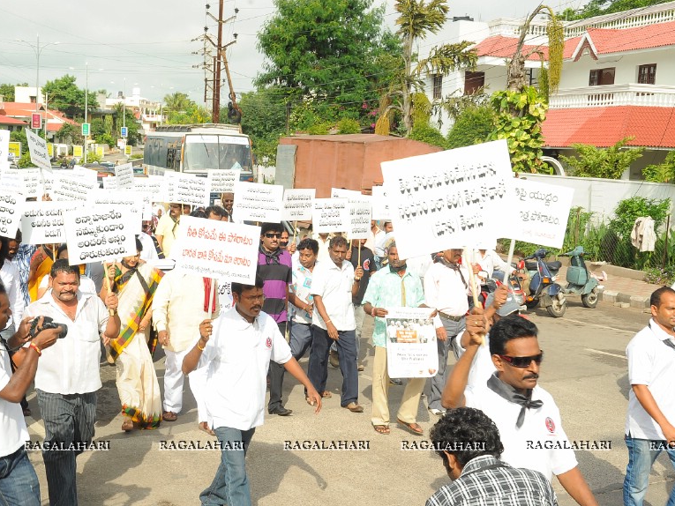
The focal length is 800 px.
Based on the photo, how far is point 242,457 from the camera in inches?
186

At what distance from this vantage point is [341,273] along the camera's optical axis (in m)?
8.03

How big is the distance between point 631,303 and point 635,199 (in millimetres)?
4423

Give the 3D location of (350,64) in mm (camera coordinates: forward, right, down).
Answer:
(51492, 854, -12197)

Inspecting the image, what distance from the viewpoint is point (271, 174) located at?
43.8 metres

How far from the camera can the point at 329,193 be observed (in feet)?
79.1

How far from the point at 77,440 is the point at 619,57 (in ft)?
92.7

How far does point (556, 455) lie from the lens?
3.72 m

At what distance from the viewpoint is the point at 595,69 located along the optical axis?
30893mm

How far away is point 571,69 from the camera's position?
1269 inches

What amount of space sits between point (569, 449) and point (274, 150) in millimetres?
41932

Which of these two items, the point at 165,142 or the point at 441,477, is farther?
the point at 165,142

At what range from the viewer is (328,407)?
327 inches

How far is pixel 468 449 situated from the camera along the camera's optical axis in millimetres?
2911

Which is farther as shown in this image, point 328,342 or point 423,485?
point 328,342

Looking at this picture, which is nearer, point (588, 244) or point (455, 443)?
point (455, 443)

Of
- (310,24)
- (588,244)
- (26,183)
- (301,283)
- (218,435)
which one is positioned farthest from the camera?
(310,24)

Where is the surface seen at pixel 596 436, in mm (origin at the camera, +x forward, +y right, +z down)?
(7635, 2463, 1747)

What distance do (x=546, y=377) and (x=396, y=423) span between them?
2.72 metres

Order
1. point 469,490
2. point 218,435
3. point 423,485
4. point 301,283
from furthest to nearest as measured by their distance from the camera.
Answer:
1. point 301,283
2. point 423,485
3. point 218,435
4. point 469,490

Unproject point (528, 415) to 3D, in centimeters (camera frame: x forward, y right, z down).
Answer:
(368, 87, 75)

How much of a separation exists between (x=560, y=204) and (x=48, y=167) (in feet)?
21.7

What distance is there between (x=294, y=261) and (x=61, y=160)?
4541 centimetres
